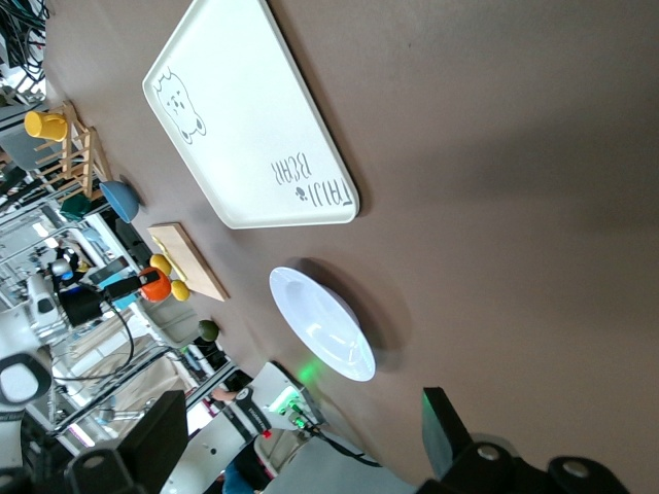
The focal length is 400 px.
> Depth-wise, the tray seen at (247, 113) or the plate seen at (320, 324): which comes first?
the tray
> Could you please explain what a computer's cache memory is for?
It keeps frequently used data close to the processor so it can be accessed quickly.
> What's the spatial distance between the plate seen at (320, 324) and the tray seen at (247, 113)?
14.4 in
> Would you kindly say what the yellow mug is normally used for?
Holding drinks
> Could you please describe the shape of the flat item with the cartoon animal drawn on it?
It is a rectangle with rounded corners.
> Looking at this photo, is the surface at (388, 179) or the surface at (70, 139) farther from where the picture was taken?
the surface at (70, 139)
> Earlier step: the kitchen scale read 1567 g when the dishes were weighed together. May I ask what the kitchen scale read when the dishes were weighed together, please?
1567 g
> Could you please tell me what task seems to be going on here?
A robot seems to be handling kitchen items on a tabletop, though the exact step isn't clear.
